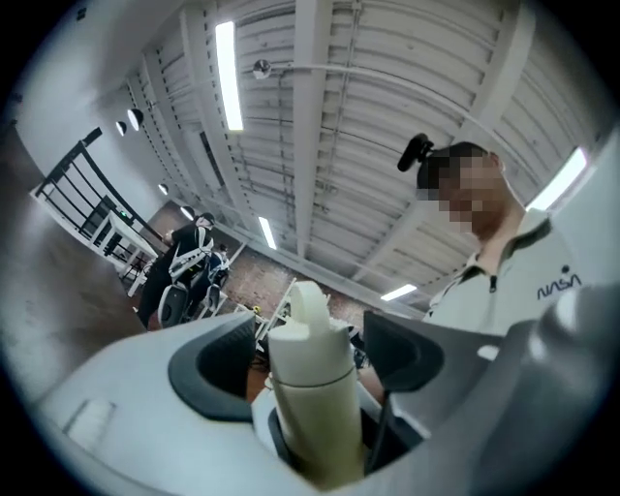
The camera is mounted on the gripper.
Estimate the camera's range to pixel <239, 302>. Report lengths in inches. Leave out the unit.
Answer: 137.3
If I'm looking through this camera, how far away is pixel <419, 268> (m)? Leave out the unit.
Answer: 2.532
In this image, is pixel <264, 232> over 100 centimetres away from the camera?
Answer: Yes
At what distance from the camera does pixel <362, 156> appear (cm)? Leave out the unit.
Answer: 150.8
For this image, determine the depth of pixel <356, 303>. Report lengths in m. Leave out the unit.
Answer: 3.739
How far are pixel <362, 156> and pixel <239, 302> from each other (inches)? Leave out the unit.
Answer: 160.9
